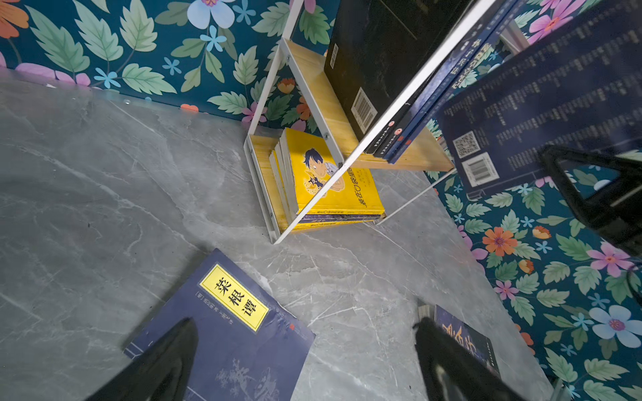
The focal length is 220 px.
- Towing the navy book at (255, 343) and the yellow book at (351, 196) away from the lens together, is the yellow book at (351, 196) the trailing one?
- No.
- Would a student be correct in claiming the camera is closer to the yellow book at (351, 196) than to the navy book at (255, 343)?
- No.
